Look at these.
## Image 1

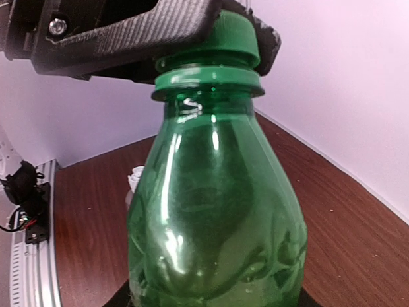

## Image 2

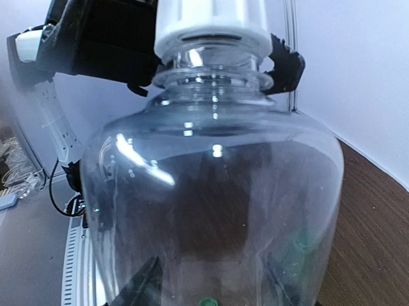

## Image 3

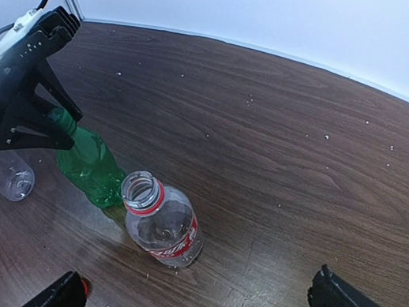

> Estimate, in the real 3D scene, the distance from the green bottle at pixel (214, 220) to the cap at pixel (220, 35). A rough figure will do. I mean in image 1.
0.05 meters
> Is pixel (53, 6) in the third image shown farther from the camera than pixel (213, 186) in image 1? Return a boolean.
True
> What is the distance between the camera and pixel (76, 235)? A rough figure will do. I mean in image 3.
0.33 meters
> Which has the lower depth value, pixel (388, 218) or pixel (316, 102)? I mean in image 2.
Pixel (388, 218)
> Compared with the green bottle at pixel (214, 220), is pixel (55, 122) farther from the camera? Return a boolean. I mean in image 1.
True
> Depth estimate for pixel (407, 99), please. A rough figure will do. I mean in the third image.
0.40 meters
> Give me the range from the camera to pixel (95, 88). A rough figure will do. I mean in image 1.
0.58 meters
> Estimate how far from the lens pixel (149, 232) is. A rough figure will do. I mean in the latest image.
0.21 meters
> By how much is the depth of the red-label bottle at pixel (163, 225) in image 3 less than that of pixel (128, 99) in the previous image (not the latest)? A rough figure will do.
0.45 meters
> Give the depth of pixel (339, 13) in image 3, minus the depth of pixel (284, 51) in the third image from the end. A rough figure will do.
-0.21 meters
